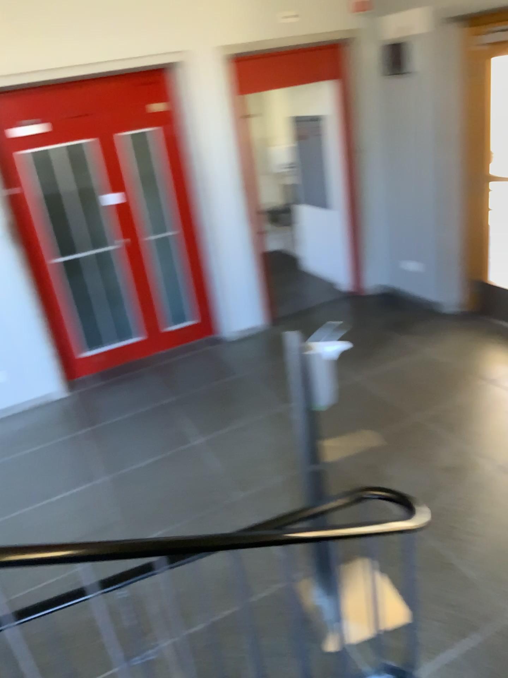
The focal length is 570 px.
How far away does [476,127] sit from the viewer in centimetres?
441

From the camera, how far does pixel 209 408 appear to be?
4.27 m

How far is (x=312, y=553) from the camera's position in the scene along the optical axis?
8.84ft

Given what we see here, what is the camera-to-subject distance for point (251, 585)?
2666 millimetres

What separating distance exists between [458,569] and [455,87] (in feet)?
11.8

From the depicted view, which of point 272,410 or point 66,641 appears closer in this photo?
point 66,641

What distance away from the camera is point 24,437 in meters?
4.25

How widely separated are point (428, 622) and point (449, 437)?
1.38 meters

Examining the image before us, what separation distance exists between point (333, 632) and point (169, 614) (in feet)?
2.51

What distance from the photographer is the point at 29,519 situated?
3.41 meters

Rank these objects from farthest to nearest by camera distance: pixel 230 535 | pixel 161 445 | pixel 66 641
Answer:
pixel 161 445
pixel 66 641
pixel 230 535

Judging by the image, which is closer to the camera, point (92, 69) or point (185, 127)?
point (92, 69)

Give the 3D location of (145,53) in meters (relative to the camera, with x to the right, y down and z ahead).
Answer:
(-0.82, -2.11, 4.32)

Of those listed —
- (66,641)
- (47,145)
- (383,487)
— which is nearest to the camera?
(66,641)

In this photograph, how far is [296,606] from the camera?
256 centimetres

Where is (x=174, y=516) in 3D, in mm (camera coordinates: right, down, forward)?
(-445, 1051, 3234)

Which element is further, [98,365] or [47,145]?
[98,365]

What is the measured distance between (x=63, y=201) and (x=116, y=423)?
1854 millimetres

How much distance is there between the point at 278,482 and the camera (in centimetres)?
337

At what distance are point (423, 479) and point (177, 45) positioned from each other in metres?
3.64

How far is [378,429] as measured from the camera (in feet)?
12.1

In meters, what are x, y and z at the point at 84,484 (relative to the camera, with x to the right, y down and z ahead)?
(-1.07, 0.98, 3.63)

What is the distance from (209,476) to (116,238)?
7.51 ft
